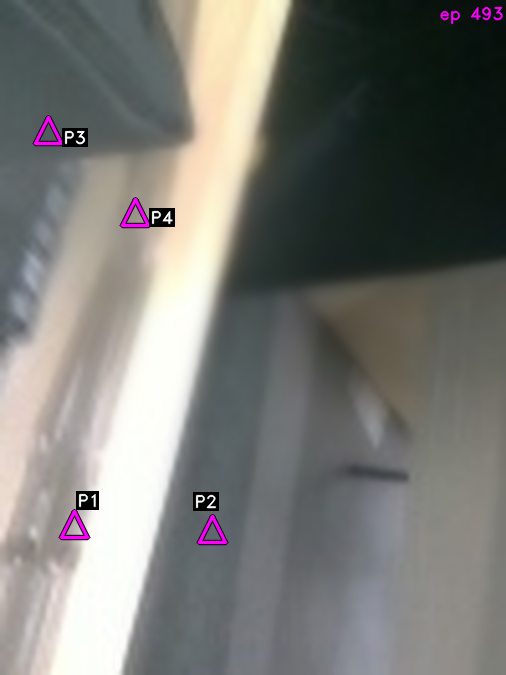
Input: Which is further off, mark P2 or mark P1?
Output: The farther one is mark P2.
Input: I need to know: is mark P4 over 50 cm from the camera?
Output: Nope
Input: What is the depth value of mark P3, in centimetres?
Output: 8.9 cm from the camera.
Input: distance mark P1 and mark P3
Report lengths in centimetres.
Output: The distance is about 26.1 cm.
